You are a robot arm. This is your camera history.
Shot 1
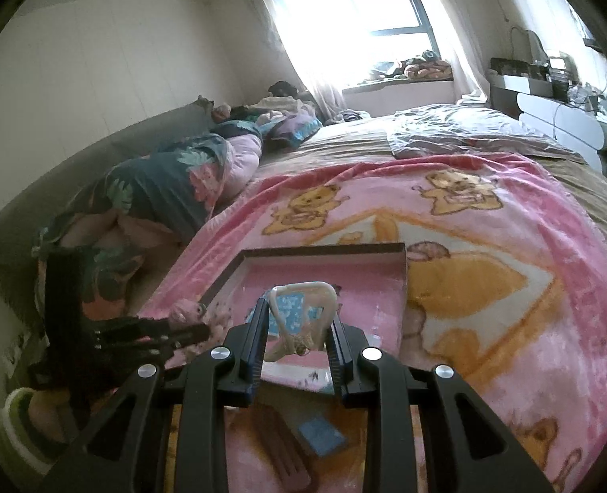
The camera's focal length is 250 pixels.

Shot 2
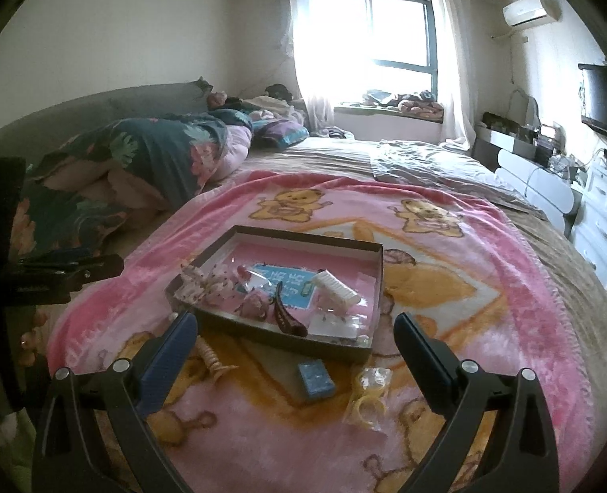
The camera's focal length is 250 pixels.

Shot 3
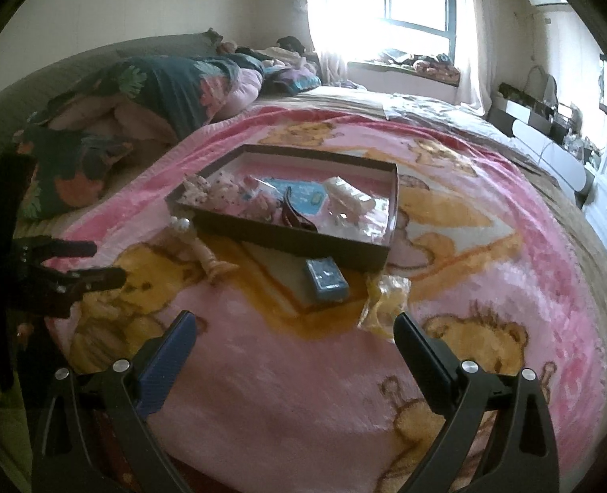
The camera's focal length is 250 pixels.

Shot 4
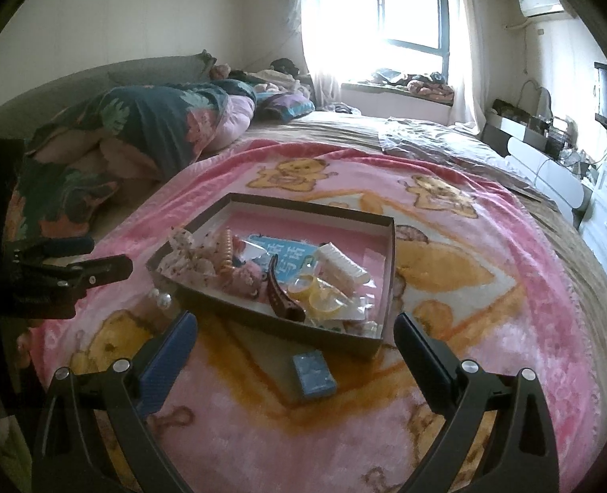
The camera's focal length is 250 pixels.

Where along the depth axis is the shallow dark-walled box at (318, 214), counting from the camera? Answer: ~40.7 cm
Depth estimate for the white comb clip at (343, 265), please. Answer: ~27.7 cm
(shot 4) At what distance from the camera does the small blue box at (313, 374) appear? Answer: ~18.8 cm
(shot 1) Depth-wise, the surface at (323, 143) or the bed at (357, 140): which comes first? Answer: the bed at (357, 140)
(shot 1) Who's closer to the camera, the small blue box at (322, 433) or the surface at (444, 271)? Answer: the small blue box at (322, 433)
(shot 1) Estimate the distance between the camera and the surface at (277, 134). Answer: ~127.1 cm
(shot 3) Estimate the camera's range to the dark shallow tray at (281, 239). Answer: ~26.5 cm
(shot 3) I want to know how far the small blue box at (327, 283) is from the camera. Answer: ~21.1 cm
